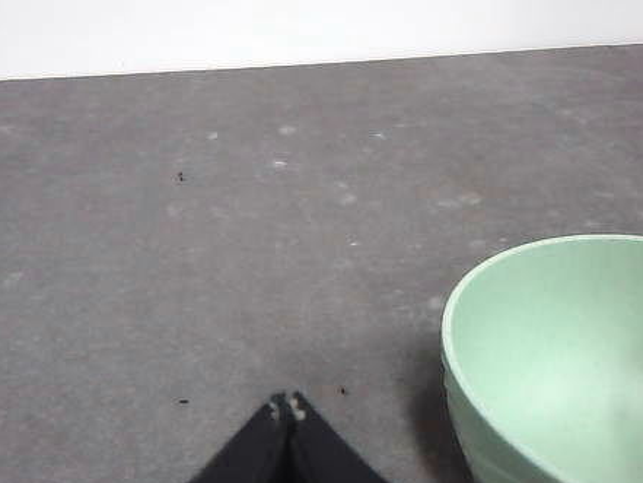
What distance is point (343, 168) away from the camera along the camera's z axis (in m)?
0.527

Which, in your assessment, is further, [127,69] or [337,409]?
[127,69]

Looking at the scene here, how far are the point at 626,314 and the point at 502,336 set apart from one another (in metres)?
0.060

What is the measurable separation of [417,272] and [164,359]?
159 mm

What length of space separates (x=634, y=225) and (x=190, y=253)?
288 mm

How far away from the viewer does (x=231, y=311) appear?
14.14 inches

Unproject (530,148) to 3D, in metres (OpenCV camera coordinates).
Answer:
(0.171, -0.076, 0.562)

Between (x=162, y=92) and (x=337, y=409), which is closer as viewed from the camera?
(x=337, y=409)

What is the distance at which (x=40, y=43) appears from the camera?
71.8 centimetres

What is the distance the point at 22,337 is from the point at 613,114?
0.536 meters

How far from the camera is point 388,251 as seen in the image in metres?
0.415

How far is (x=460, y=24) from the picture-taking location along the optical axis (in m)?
0.800

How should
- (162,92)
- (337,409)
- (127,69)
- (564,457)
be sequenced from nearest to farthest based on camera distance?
(564,457) → (337,409) → (162,92) → (127,69)

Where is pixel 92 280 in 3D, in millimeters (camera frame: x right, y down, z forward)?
(-135, 23, 384)

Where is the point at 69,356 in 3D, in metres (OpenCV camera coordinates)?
(-0.126, 0.058, 0.324)

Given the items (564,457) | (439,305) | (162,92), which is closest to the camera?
(564,457)

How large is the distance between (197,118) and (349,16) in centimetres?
24.8

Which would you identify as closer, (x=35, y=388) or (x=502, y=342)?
(x=502, y=342)

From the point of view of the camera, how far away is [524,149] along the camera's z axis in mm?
559

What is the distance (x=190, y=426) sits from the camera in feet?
0.933

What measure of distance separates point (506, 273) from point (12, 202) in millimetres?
363

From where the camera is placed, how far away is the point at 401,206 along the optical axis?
47.0 centimetres

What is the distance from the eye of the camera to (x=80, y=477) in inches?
10.19
